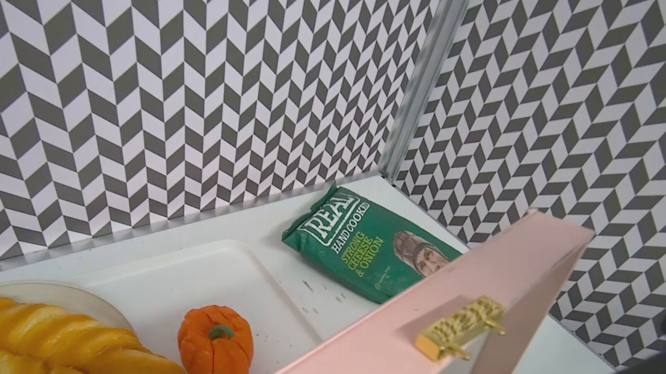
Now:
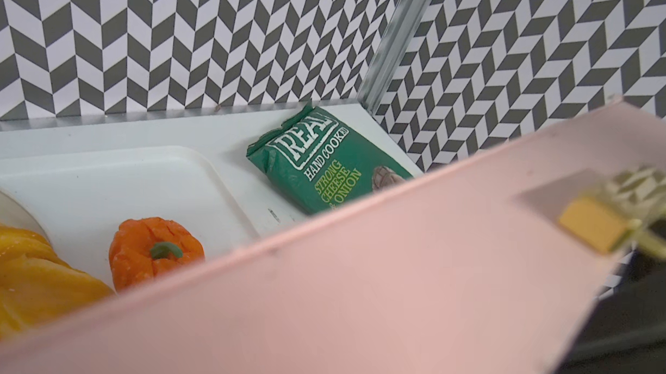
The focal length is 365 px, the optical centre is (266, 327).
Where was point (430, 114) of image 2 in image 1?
[446, 175]
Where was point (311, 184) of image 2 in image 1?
[338, 256]
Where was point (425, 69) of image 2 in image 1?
[437, 138]
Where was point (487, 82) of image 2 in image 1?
[496, 143]
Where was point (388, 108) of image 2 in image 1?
[407, 173]
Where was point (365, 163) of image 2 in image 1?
[386, 230]
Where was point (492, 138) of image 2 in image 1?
[507, 190]
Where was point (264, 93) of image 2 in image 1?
[294, 181]
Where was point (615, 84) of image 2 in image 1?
[617, 135]
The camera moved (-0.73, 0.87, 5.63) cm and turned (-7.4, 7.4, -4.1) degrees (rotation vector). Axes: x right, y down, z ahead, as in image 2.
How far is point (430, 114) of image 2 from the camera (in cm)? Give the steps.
Match in image 1: (446, 175)
Lens distortion: small, but non-square pixels can throw off triangulation
Estimated depth: about 59.8 cm
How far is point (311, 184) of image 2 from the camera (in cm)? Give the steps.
Match in image 1: (338, 256)
Lens distortion: small, but non-square pixels can throw off triangulation
Estimated depth: about 42.1 cm
